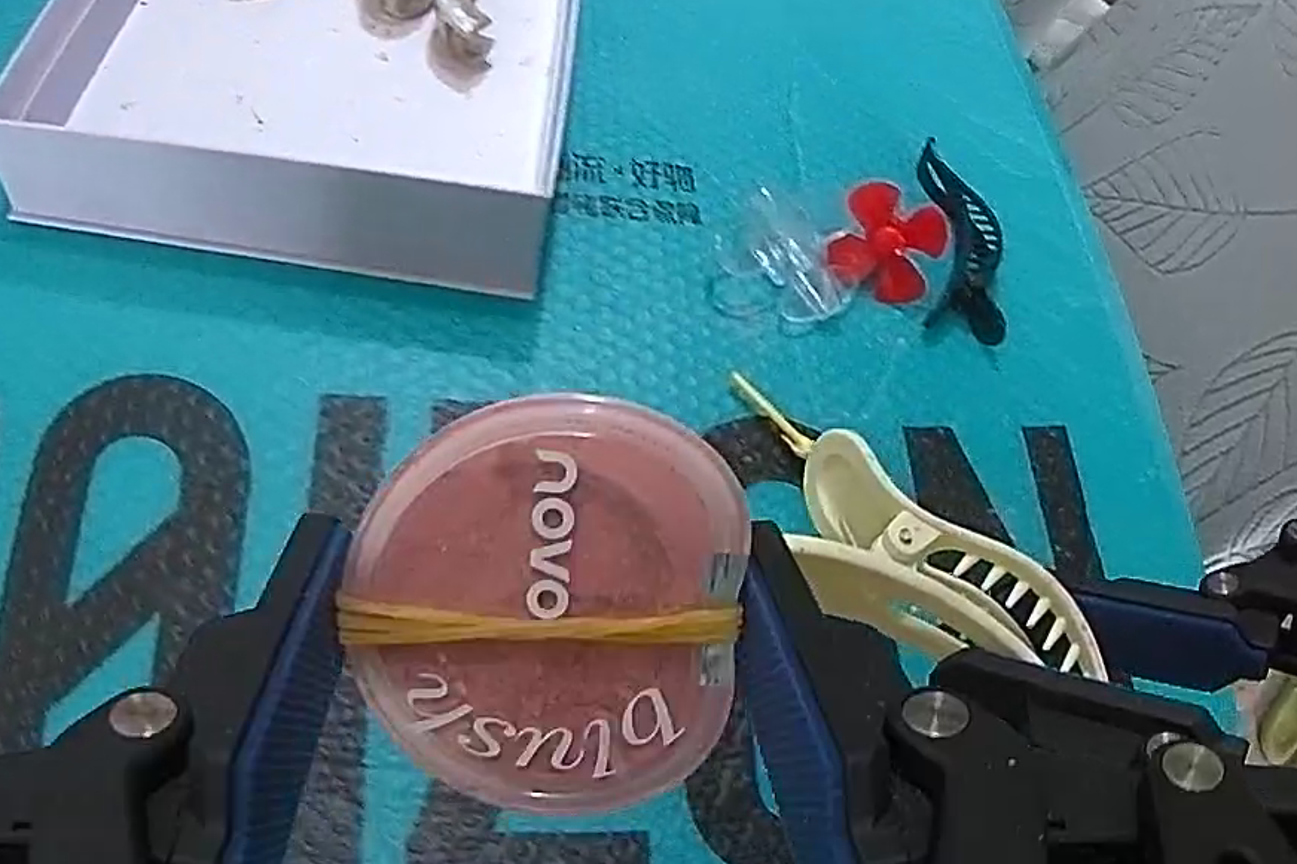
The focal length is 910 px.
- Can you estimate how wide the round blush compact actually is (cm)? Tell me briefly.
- About 4.8 cm, judging by the image.
